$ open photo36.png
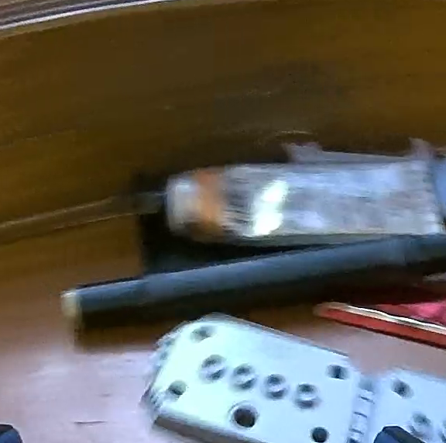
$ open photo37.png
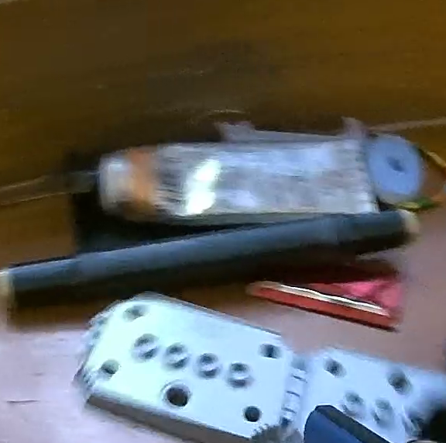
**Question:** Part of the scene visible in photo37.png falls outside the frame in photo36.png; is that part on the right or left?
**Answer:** right

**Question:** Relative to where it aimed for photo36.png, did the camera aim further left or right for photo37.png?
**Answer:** right

